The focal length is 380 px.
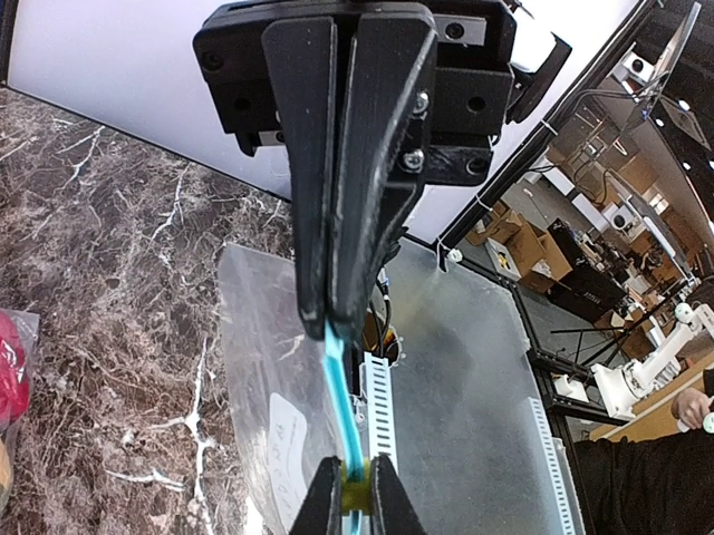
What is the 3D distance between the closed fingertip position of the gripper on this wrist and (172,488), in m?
0.275

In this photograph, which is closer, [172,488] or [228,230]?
[172,488]

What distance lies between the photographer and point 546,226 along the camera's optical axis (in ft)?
11.829

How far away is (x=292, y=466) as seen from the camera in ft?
1.184

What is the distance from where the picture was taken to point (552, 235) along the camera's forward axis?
3.353 meters

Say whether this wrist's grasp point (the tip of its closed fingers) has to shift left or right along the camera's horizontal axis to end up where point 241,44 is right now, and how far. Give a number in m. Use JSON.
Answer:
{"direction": "left", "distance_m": 0.034}

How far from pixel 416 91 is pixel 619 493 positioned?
3.222 feet

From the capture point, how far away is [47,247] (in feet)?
1.129

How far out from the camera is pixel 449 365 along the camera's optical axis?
1.910ft

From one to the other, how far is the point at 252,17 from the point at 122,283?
1.230ft

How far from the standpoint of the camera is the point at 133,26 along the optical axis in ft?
1.576

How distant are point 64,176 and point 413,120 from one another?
0.522m

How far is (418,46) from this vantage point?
0.271 feet

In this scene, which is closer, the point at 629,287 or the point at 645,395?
the point at 645,395

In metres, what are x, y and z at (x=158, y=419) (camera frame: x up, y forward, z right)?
(-0.140, 0.310, -0.176)

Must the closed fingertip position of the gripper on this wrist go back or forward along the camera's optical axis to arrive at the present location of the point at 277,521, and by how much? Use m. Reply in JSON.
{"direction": "forward", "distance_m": 0.205}

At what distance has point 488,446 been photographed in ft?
1.643

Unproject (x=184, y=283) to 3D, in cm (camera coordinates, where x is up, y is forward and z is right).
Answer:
(-1.7, 42.8, -19.4)

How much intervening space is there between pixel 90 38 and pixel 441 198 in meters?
0.738

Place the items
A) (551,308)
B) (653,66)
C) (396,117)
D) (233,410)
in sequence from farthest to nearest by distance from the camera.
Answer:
1. (551,308)
2. (653,66)
3. (233,410)
4. (396,117)

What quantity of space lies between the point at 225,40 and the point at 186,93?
1.899 feet

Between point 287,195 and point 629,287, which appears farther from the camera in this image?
point 629,287

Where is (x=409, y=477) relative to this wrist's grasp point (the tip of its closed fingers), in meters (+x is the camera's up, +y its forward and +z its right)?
(-0.193, 0.312, 0.072)

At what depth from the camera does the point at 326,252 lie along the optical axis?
76 millimetres

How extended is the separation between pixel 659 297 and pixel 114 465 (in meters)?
4.889

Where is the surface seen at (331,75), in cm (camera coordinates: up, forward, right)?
(4.7, 8.4, -0.4)

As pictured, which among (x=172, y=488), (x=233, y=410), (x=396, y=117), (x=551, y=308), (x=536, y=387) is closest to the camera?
(x=396, y=117)
